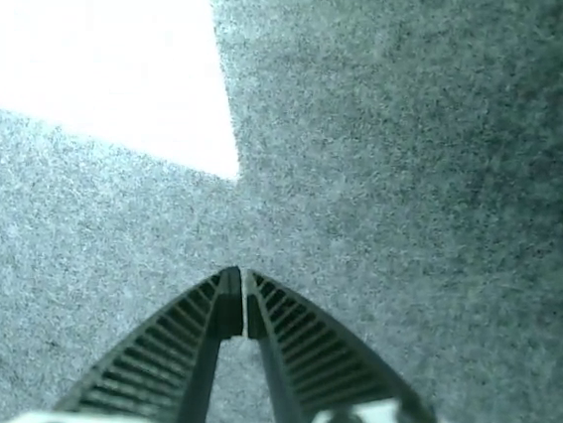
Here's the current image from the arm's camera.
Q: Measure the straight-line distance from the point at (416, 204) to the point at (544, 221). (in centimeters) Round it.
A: Roughly 6 cm.
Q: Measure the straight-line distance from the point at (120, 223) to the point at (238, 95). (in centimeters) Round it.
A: Roughly 11 cm.
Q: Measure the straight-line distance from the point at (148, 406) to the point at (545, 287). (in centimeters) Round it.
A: Roughly 20 cm.
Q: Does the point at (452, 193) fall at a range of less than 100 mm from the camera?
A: No.
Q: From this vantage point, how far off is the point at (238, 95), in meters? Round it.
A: Roughly 0.25 m.
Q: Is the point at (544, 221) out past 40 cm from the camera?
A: No.
